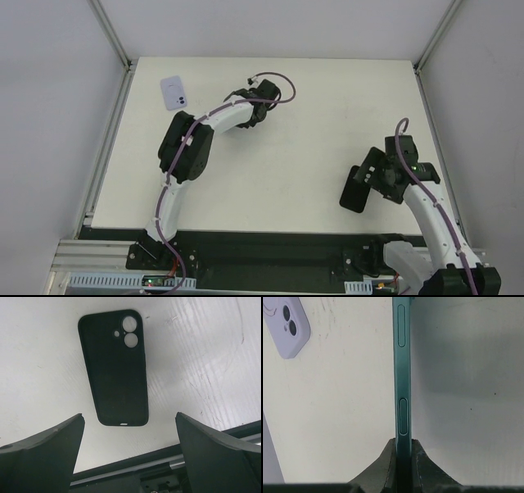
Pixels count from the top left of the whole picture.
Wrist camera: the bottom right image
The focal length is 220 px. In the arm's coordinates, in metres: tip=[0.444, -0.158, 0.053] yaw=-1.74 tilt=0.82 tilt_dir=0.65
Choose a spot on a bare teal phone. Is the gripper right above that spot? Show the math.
Bare teal phone: pixel (402, 364)
Going straight down, the gripper lands at: (434, 427)
Error right in the image ≈ 0.015 m (measured parallel to the ground, though from here the point appears left of the landing spot)
Error up in the image ≈ 0.056 m
Image right, in the arm's axes = (cos(yaw), sin(yaw)) = (cos(-1.74), sin(-1.74)) = (-0.168, -0.986)
Image up, in the arm's axes = (-sin(yaw), cos(yaw)) = (0.986, -0.168)
Move = error right * image right + error up * image up = 0.015 * (-0.168, -0.986) + 0.056 * (0.986, -0.168) = (0.053, -0.024) m
Target = tip + move = (0.444, -0.158) + (0.053, -0.024) = (0.497, -0.182) m
Length of the move = sqrt(0.053^2 + (-0.024)^2) = 0.058 m
Lined up (within 0.02 m)? 0.058 >= 0.02, so no
